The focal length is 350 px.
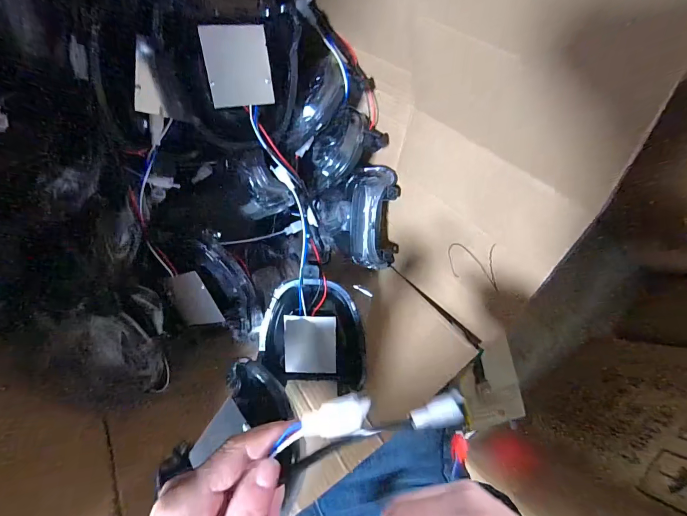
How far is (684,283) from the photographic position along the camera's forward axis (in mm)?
587

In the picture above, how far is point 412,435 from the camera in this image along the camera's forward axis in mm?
411

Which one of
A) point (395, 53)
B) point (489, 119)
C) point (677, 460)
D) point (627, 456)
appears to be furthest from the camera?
point (627, 456)

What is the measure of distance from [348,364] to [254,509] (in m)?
0.272

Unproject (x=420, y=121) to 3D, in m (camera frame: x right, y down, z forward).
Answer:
(0.085, -0.152, 0.394)

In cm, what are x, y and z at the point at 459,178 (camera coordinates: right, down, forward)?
(12.4, -8.5, 37.7)

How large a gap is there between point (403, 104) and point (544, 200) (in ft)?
0.619

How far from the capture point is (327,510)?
1.262 ft

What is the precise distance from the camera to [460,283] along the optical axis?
42.2cm

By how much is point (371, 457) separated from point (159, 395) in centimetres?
27.3

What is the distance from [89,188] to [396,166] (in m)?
0.349

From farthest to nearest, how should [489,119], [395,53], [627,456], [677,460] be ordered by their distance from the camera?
[627,456]
[677,460]
[395,53]
[489,119]

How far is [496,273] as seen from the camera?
0.379 metres

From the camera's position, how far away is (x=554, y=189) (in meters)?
0.293

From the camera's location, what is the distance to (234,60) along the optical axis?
0.347 metres

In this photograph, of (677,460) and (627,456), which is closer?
(677,460)

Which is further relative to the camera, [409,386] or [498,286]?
[409,386]

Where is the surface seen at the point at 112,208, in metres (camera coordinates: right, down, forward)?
(-0.259, -0.055, 0.397)

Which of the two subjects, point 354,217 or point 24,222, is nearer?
point 24,222

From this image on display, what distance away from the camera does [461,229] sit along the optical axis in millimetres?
396

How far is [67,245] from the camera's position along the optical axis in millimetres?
375

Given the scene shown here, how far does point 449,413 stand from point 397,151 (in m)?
0.317

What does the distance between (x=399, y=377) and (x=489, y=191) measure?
24.8 centimetres
